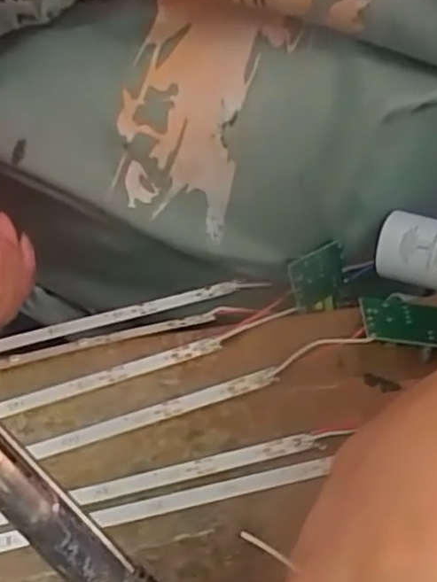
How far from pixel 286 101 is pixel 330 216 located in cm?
4.9

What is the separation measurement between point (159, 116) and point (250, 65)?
4.0 cm

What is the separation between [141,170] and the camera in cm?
28.5

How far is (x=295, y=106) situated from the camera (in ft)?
0.878

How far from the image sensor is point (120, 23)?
277mm

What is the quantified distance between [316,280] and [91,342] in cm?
9.4

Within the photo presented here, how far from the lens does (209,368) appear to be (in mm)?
260

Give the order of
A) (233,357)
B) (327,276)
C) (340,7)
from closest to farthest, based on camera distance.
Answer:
(340,7)
(233,357)
(327,276)

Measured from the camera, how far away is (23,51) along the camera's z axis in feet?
0.946

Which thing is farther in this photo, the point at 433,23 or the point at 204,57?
the point at 204,57

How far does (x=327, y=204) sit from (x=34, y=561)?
0.174 meters

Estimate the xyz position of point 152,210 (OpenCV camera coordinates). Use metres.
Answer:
(-0.026, -0.032, 0.288)

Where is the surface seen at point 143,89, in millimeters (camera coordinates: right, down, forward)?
(-27, -75, 273)

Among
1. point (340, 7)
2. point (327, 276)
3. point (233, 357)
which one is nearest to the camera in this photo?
point (340, 7)

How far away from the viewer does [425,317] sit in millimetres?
248

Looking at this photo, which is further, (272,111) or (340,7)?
(272,111)

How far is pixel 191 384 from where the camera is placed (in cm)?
25.6

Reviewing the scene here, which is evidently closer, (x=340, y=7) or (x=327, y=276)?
(x=340, y=7)

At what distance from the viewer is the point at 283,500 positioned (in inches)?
8.92

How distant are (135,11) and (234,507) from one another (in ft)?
0.617

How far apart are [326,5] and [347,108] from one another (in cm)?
4.0

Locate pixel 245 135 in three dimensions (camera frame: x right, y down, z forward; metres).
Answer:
(0.012, -0.060, 0.273)

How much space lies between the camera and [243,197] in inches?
11.22
